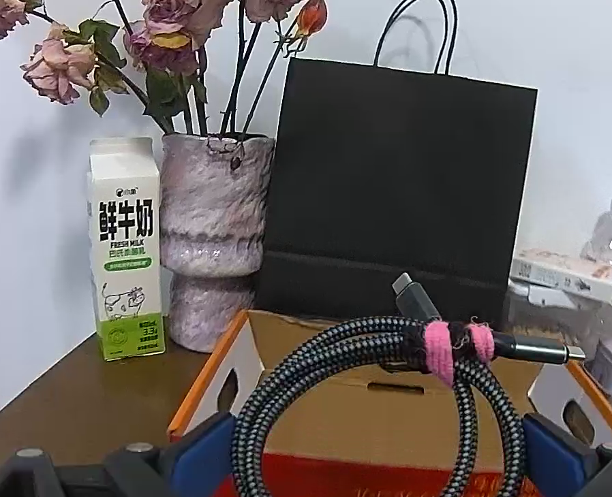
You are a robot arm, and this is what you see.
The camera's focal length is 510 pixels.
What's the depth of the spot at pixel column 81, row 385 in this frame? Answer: Approximately 47.5 centimetres
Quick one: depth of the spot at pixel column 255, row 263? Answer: Approximately 54.8 centimetres
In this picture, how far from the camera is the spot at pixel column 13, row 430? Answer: Approximately 38.3 centimetres
